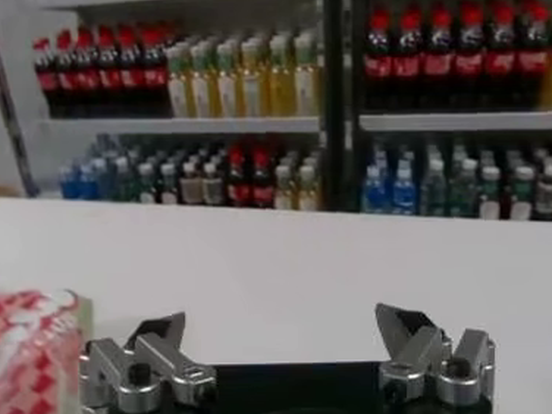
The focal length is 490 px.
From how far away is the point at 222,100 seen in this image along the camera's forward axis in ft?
4.422

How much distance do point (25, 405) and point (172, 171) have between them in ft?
3.917

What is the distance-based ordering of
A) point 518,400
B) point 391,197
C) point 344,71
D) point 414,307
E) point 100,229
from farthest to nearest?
point 391,197 > point 344,71 > point 100,229 > point 414,307 > point 518,400

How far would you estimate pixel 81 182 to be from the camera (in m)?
1.523

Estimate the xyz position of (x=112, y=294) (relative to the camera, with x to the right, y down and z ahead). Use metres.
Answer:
(-0.165, 0.088, 0.487)

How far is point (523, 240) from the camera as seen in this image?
522 mm

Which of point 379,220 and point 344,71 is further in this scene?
point 344,71

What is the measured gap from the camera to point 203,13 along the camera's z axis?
1553 millimetres

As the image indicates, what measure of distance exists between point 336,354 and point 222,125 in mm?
1039

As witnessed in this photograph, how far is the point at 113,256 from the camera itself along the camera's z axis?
1.828 feet

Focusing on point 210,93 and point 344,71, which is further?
point 210,93

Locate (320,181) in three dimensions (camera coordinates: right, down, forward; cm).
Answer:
(12.7, -7.2, 138.7)

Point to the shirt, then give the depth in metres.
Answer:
(22,391), 0.312 metres

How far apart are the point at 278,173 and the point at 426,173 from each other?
0.401 meters

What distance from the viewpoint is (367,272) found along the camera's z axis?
19.25 inches

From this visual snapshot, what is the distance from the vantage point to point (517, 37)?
44.70 inches

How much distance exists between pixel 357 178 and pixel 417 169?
188mm

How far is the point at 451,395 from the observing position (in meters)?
0.156
